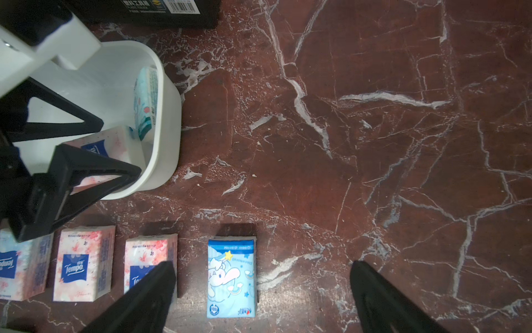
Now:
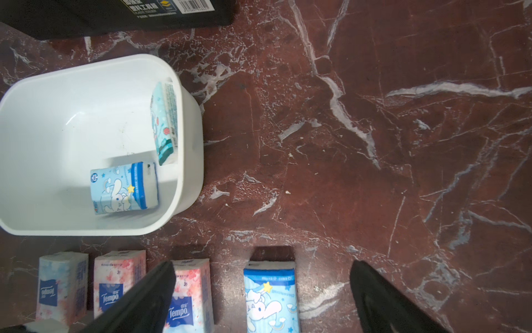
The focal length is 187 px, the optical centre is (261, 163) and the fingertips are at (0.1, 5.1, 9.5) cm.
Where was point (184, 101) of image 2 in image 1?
[165, 86]
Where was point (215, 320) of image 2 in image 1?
[179, 293]
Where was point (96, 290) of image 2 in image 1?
[59, 261]
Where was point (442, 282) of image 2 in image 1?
[377, 255]
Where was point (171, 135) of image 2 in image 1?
[150, 114]
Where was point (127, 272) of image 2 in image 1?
[95, 243]
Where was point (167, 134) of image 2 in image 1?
[147, 112]
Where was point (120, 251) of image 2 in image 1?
[89, 226]
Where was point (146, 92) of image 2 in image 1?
[131, 76]
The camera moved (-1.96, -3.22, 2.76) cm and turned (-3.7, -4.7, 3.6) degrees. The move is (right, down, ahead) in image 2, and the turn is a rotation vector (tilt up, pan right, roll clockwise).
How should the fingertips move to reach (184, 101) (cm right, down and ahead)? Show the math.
Same point in image 1: (165, 86)
Lens distortion: small
Corrected for the turn = (165, 86) rotated by (3.7, 4.7, -3.6) degrees = (176, 81)
Disparity in y = 81 - 101 = -20 px
Pixels from centre = 81 - 163 = -82 px
Depth = (focal length · move down - pixels from centre · move ahead) / disparity = (187 · (-3.22) - (-82) · 2.76) / (-20) = (-602.14 - (-226.32)) / (-20) = -375.82 / (-20) = 18.8 cm
Right of the camera ≈ -7.7 cm
Down from the camera ≈ -5.8 cm
From the fingertips = (right, down, depth) - fingertips = (-7.7, -5.8, 18.8) - (0.1, 5.1, 9.5) = (-7.8, -10.9, 9.3) cm
Between the fingers? no
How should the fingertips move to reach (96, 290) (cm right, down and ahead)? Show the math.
Same point in image 1: (59, 261)
Lens distortion: small
Corrected for the turn = (59, 261) rotated by (3.7, 4.7, -3.6) degrees = (100, 250)
Disparity in y = 250 - 290 = -40 px
Pixels from centre = 250 - 163 = 87 px
Depth = (focal length · move down - pixels from centre · move ahead) / disparity = (187 · (-3.22) - 87 · 2.76) / (-40) = (-602.14 - 240.12) / (-40) = -842.26 / (-40) = 21.1 cm
Right of the camera ≈ -18.6 cm
Down from the camera ≈ 13.4 cm
From the fingertips = (right, down, depth) - fingertips = (-18.6, 13.4, 21.1) - (0.1, 5.1, 9.5) = (-18.7, 8.3, 11.6) cm
Between the fingers? no
